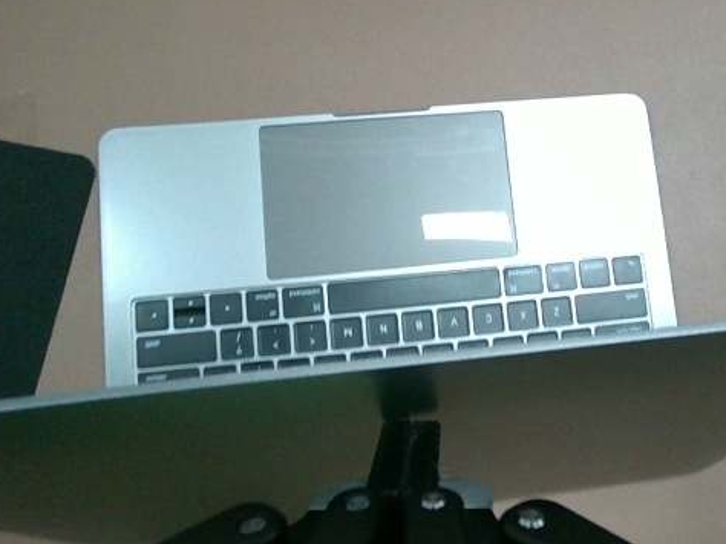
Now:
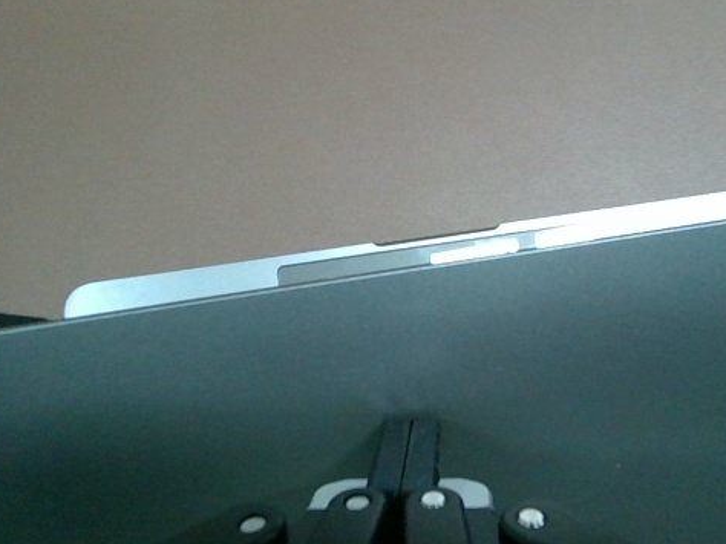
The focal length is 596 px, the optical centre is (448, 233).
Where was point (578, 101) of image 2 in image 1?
[499, 18]
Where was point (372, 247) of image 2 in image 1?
[332, 117]
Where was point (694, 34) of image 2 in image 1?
out of view
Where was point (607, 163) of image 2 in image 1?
[517, 66]
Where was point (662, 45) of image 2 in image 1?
out of view
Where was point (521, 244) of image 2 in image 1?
[444, 121]
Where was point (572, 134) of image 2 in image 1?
[492, 42]
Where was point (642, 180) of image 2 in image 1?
[543, 81]
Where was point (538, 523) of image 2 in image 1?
on the gripper
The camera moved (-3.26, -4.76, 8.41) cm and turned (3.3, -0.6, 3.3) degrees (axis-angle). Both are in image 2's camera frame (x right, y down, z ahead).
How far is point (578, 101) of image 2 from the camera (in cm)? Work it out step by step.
Same point in image 1: (499, 18)
Lens distortion: small
With the camera's turn undone = (499, 18) rotated by (-3.3, 0.6, -3.3) degrees = (493, 53)
Parallax in x = 493 − 578 = -85 px
Pixels from centre = 493 − 448 = 45 px
Depth = (focal length × move right − pixels from centre × move ahead) ÷ parallax = (596 × (-3.26) − 45 × 8.41) ÷ (-85) = (-1942.96 − 378.45) ÷ (-85) = -2321.41 ÷ (-85) = 27.3 cm
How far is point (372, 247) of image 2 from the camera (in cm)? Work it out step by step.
Same point in image 1: (332, 117)
Lens distortion: small
With the camera's turn undone = (332, 117) rotated by (-3.3, 0.6, -3.3) degrees = (334, 159)
Parallax in y = 159 − 247 = -88 px
Pixels from centre = 159 − 233 = -74 px
Depth = (focal length × move down − pixels from centre × move ahead) ÷ parallax = (596 × (-4.76) − (-74) × 8.41) ÷ (-88) = (-2836.96 − (-622.34)) ÷ (-88) = -2214.62 ÷ (-88) = 25.2 cm
